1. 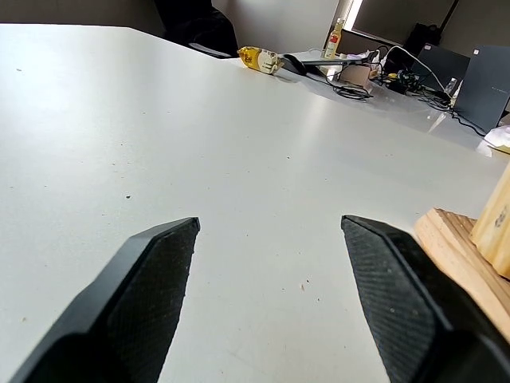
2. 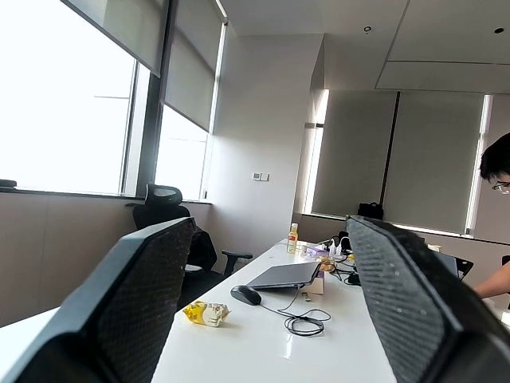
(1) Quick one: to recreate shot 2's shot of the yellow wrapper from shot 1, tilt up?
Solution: Yes
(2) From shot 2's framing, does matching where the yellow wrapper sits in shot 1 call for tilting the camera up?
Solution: No
